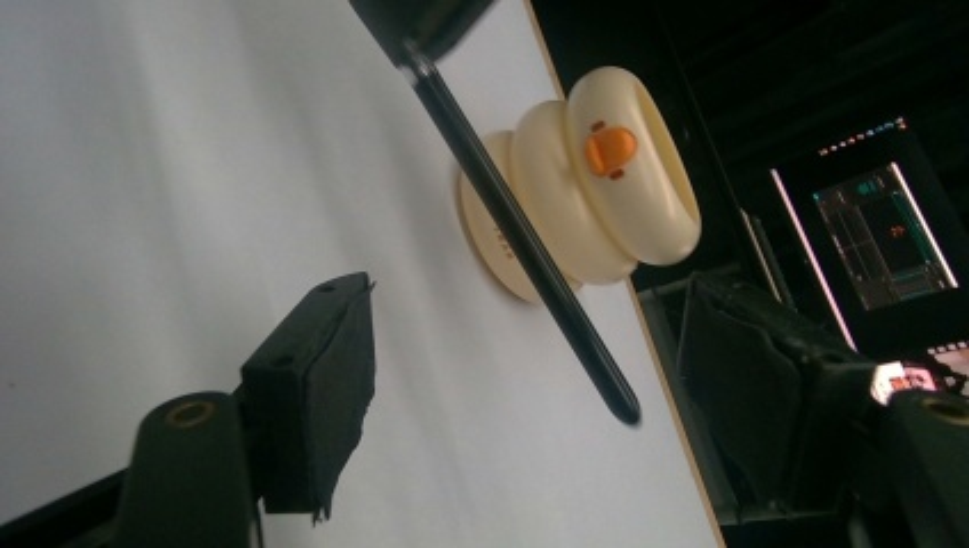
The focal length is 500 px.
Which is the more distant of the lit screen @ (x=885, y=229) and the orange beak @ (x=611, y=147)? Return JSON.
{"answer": "lit screen"}
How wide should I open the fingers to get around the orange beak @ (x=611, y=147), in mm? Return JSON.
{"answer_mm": 20}
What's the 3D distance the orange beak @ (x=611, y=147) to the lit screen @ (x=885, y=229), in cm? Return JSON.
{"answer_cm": 168.9}
